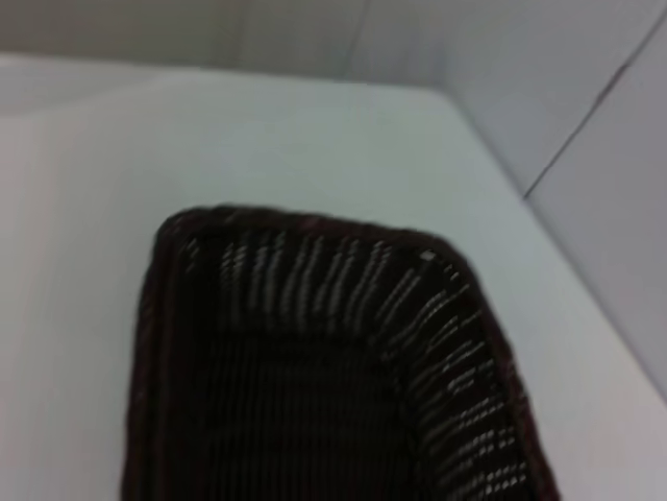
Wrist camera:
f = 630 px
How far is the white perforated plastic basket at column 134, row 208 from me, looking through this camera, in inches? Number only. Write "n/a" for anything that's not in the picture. n/a
In this image, which is closer: the point at column 567, row 259 or the point at column 604, row 379? point at column 604, row 379
does the brown basket at column 314, row 365 sit further than 6 in away from the lens
Answer yes or no. Write "n/a" for anything that's not in the picture. yes
Camera distance of the point at column 341, row 112, in inches? Number only. 24.1
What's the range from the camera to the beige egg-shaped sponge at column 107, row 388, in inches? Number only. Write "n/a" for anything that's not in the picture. n/a
